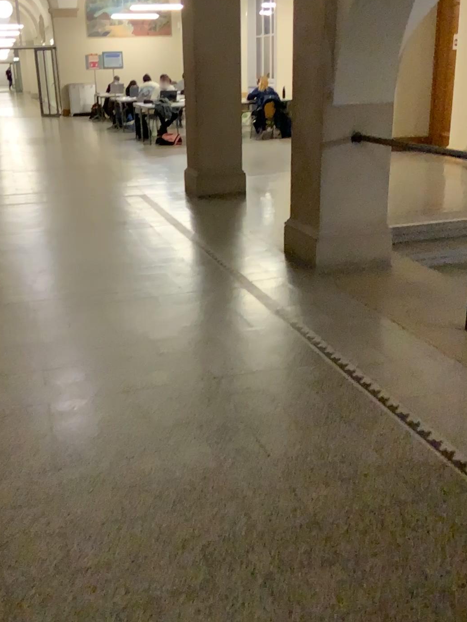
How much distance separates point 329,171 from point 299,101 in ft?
1.73

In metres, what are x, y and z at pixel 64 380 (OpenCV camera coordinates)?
(-0.82, 0.34, 3.43)

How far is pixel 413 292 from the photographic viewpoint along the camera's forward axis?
15.1 ft

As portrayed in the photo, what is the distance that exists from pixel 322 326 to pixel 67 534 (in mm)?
2134

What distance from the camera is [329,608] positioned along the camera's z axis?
6.48ft

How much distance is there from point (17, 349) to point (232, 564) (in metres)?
2.09

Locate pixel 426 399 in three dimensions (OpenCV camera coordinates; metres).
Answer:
(0.85, 0.39, 3.16)

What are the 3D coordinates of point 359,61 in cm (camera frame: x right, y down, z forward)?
(84, -166, 478)

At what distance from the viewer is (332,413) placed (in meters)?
3.07

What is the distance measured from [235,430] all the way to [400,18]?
303 centimetres

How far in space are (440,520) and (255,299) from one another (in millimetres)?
2351

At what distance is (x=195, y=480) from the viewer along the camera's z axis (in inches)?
102

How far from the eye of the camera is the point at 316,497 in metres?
2.48

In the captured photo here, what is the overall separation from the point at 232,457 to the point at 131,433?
0.46 metres

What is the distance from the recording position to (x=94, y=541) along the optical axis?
2.27 m

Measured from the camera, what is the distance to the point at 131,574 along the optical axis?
2.11m

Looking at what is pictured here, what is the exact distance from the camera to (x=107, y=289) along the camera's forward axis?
472 cm

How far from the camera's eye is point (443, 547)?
7.28 ft
